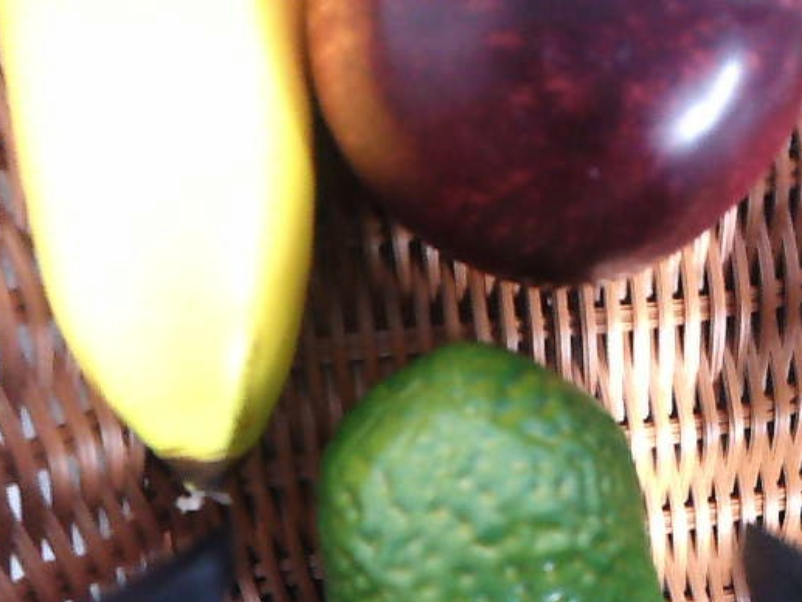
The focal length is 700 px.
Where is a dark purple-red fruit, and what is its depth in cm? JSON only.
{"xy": [571, 126], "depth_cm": 7.9}
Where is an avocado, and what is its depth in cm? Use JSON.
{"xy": [487, 559], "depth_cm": 9.2}
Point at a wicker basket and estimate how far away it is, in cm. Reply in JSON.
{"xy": [788, 387], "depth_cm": 15.3}
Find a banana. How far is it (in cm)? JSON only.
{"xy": [169, 216], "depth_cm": 9.7}
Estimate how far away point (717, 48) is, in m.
0.076
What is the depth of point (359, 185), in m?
0.139
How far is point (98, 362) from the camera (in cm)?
9.8
